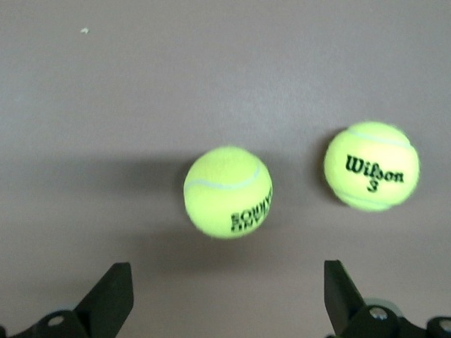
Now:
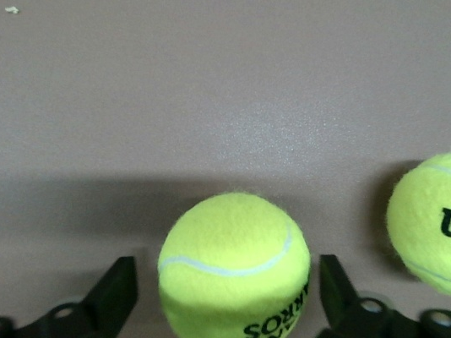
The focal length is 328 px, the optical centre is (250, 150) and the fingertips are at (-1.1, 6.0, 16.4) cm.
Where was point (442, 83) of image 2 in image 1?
[369, 73]
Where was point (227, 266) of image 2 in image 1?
[222, 184]
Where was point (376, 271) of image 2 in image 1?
[320, 198]
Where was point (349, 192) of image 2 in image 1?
[304, 149]
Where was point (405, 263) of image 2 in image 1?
[332, 189]
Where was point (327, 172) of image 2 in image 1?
[290, 136]
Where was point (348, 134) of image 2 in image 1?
[304, 110]
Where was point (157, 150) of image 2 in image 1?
[180, 122]
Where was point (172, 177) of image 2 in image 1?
[190, 139]
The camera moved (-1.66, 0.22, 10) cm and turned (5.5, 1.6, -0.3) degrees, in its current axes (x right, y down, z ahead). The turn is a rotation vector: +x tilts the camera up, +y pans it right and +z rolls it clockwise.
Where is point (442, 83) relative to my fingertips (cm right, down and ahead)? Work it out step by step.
In image 1: (369, 73)
Lens distortion: small
Without the rotation = (369, 73) rotated by (-5.5, -1.6, 0.3) degrees = (357, 107)
Shift in x = 357 - 442 = -85 px
Pixels from centre = 357 - 250 = 107 px
Depth = (focal length · move right - pixels from centre · move ahead) / shift = (328 · (-1.66) - 107 · 10) / (-85) = (-544.48 - 1070) / (-85) = -1614.48 / (-85) = 19.0 cm
Right of the camera = (x - centre x) · depth / focal length = (442 - 250) · 19.0 / 328 = 11.1 cm
Down from the camera = (y - centre y) · depth / focal length = (83 - 150) · 19.0 / 328 = -3.9 cm
Offset = (right, down, depth) - fingertips = (11.1, -3.9, 19.0) - (-1.1, 6.0, 16.4) = (12.2, -9.9, 2.6) cm
If I closed now, would that point be between the fingertips? no
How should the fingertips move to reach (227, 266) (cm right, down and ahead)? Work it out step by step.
In image 1: (222, 184)
Lens distortion: small
Without the rotation = (222, 184) rotated by (-5.5, -1.6, 0.3) degrees = (212, 216)
Shift in y = 216 - 266 = -50 px
Pixels from centre = 216 - 150 = 66 px
Depth = (focal length · move down - pixels from centre · move ahead) / shift = (328 · 0.22 - 66 · 10) / (-50) = (72.16 - 660) / (-50) = -587.84 / (-50) = 11.8 cm
Right of the camera = (x - centre x) · depth / focal length = (227 - 250) · 11.8 / 328 = -0.8 cm
Down from the camera = (y - centre y) · depth / focal length = (266 - 150) · 11.8 / 328 = 4.2 cm
Offset = (right, down, depth) - fingertips = (-0.8, 4.2, 11.8) - (-1.1, 6.0, 16.4) = (0.3, -1.8, -4.6) cm
If I closed now, would that point be between the fingertips? no
